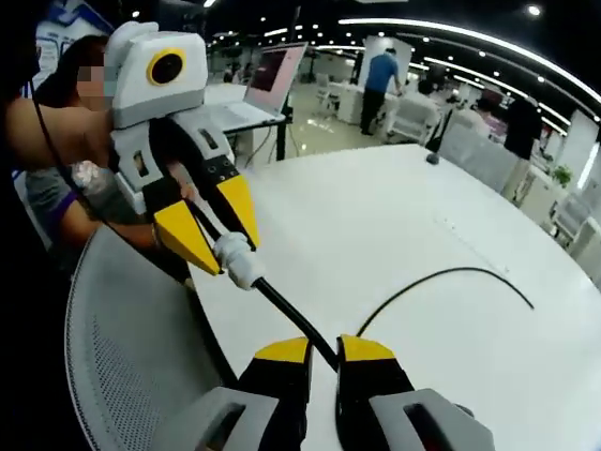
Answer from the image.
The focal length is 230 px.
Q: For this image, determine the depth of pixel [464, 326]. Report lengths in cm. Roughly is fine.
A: 30
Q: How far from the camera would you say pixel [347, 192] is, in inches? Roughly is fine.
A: 24
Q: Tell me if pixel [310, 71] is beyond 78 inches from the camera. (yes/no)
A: Yes
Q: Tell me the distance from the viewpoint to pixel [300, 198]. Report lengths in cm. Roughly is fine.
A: 57
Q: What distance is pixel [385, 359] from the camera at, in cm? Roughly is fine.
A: 7
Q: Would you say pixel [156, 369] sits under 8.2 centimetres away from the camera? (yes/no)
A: No
